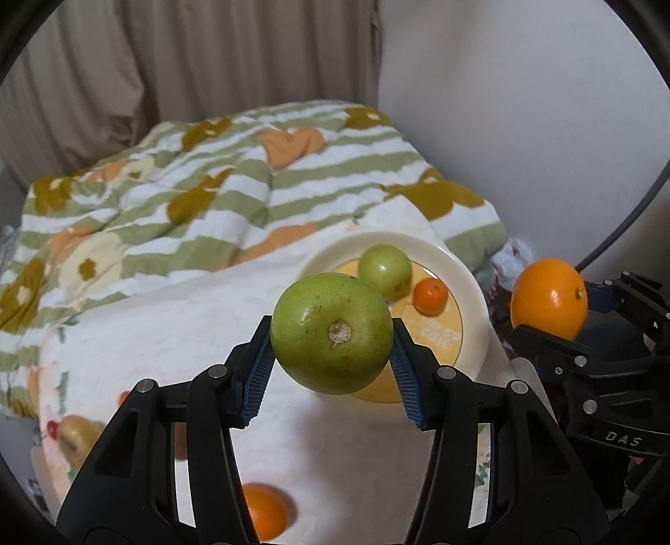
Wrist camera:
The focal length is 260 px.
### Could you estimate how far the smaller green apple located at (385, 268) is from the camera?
23.4cm

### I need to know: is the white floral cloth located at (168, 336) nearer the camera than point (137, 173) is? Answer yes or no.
yes

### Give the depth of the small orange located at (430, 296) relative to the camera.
23.5cm

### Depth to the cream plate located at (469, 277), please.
24.5cm

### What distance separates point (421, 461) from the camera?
16.8cm

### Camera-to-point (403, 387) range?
8.3cm

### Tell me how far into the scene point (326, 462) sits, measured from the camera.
17.1cm

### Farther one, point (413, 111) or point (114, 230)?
point (413, 111)

